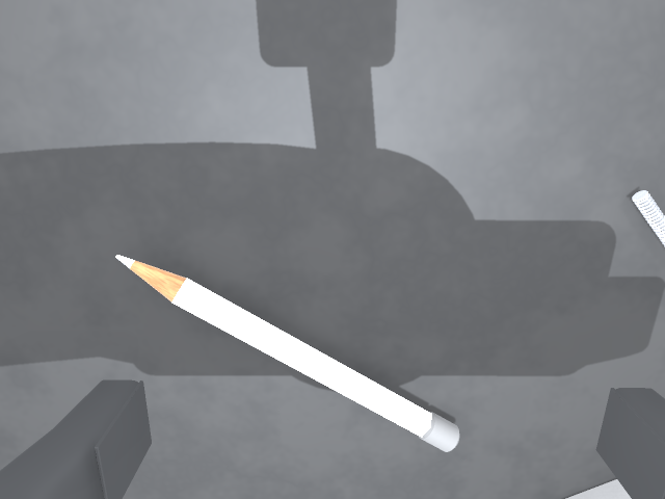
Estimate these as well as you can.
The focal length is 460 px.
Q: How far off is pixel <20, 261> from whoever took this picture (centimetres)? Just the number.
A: 12.4
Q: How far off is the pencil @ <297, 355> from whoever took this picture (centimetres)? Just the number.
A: 12.6
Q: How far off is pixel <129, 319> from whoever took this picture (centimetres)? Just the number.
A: 13.1
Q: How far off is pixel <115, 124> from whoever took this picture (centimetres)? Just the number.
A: 11.2
